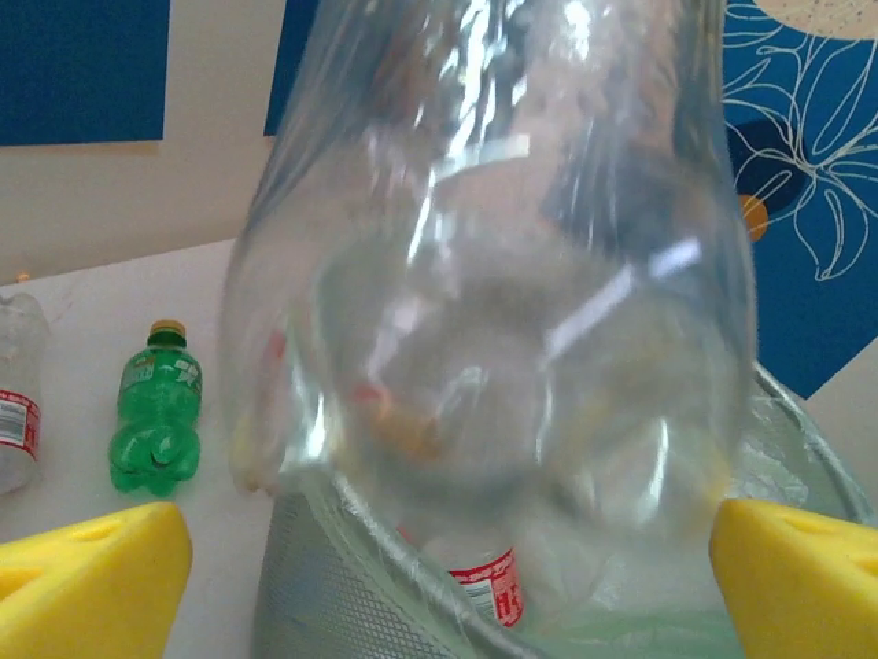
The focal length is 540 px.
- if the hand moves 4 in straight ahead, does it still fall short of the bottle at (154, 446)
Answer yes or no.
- yes
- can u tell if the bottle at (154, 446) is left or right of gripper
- Left.
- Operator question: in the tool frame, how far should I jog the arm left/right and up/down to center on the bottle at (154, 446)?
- 8.1 in left, then 6.6 in down.
